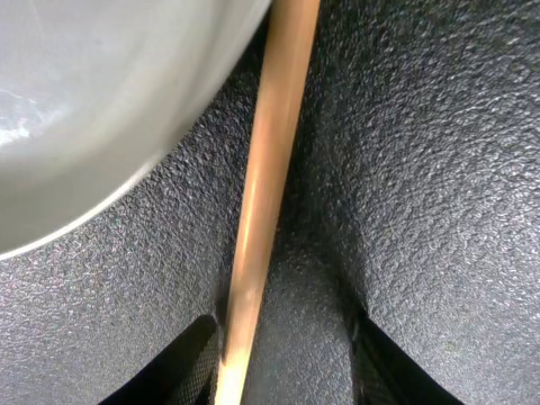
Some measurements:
**Depth reading at pixel [82, 35]?
A) 0.098 m
B) 0.067 m**
B) 0.067 m

**What depth would a depth sensor at the camera report for pixel [37, 191]?
A) 0.156 m
B) 0.079 m**
B) 0.079 m

**Let me know the depth of pixel [414, 81].
A) 0.033 m
B) 0.067 m**
B) 0.067 m

**At what distance from the camera does pixel [155, 36] appear?
A) 0.066 m
B) 0.132 m**
A) 0.066 m

**Could you estimate how far pixel [286, 222] is from the camera?
A) 0.049 m
B) 0.083 m
C) 0.246 m
D) 0.143 m**
B) 0.083 m

**How far apart are pixel [150, 63] and pixel [414, 81] in real space, point to point?
A) 0.177 m
B) 0.336 m
C) 0.093 m
D) 0.049 m**
D) 0.049 m

**nearer the camera? pixel [150, 63] or pixel [345, 326]
A) pixel [345, 326]
B) pixel [150, 63]**
B) pixel [150, 63]

